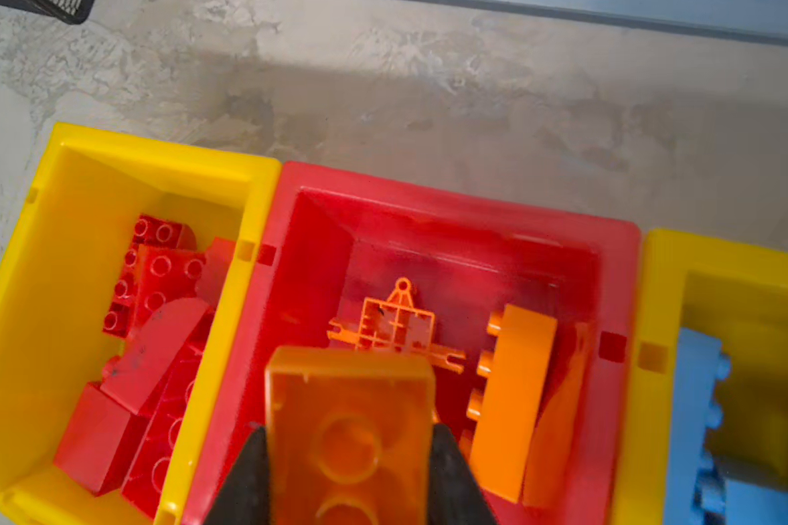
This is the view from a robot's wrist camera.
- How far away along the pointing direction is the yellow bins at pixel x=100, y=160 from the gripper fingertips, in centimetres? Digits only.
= 14.3
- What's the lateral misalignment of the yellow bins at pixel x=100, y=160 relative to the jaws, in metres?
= 0.121 left
